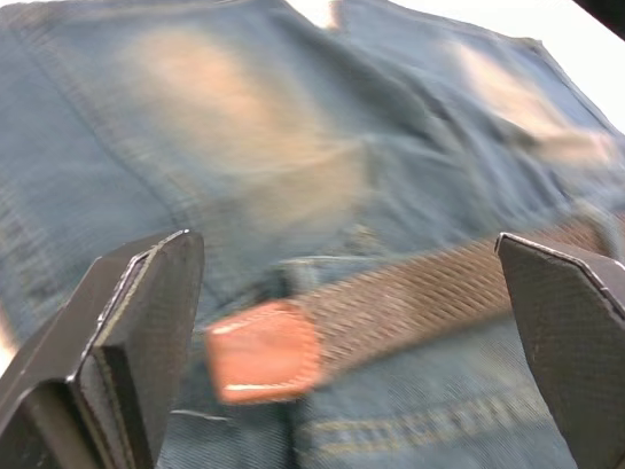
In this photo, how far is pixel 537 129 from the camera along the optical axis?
1.257ft

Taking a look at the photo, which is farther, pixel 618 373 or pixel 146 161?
pixel 146 161

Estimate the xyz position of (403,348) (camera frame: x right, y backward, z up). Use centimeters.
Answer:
(3.7, -18.5, -4.7)

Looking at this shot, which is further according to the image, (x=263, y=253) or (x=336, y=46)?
(x=336, y=46)

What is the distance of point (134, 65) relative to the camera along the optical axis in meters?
0.289

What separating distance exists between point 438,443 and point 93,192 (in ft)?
0.606

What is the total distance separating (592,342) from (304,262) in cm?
14.5

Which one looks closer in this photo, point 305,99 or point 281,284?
point 281,284

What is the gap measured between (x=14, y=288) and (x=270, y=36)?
261mm

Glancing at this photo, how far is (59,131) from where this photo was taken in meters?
0.230

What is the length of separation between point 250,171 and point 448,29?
0.324 meters

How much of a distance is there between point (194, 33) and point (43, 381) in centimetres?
32.4

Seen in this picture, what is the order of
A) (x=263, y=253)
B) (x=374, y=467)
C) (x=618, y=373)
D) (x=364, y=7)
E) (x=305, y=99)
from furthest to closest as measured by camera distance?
1. (x=364, y=7)
2. (x=305, y=99)
3. (x=263, y=253)
4. (x=374, y=467)
5. (x=618, y=373)

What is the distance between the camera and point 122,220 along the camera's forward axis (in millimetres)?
205

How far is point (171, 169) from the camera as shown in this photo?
0.235 meters

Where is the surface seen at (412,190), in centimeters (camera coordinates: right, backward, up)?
(6.2, -28.0, 2.7)

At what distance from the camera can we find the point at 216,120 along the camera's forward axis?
0.895ft

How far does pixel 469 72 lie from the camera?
0.416 metres

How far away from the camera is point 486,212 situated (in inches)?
11.23

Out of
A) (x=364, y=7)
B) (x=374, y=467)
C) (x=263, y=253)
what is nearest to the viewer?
(x=374, y=467)

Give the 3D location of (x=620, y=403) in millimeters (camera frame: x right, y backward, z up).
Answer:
(47, -67, -26)

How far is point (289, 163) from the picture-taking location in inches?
10.44

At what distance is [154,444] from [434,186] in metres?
0.249
